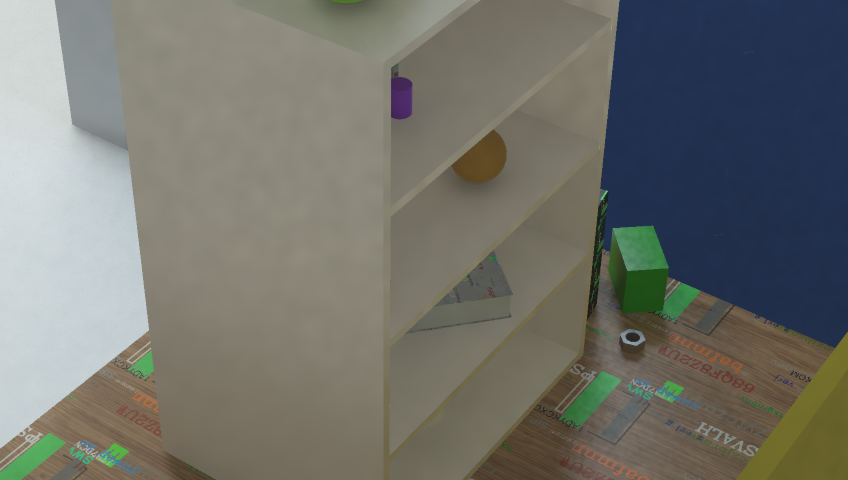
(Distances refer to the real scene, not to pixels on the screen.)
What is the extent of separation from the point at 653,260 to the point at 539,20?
0.428m

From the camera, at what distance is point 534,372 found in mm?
1856

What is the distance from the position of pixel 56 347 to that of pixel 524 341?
1354mm

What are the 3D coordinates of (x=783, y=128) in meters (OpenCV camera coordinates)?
(0.484, -0.150, 2.240)

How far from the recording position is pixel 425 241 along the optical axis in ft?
5.146

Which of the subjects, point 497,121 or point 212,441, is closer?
point 497,121

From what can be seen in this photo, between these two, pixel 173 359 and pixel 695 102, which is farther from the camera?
pixel 695 102

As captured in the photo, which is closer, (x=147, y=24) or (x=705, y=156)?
(x=147, y=24)

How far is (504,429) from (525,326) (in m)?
0.165

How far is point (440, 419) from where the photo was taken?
1796mm

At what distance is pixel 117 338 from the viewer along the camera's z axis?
3023 millimetres

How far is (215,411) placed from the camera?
1.668m

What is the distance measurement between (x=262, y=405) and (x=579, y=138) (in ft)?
1.383

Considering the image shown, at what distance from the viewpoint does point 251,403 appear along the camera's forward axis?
5.322 ft

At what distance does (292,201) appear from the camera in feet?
4.667

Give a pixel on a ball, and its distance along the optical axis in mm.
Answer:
(482, 159), 1604 mm

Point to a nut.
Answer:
[634,345]

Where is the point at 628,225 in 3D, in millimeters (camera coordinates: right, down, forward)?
(307, -22, 2497)

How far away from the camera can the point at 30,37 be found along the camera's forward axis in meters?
3.817
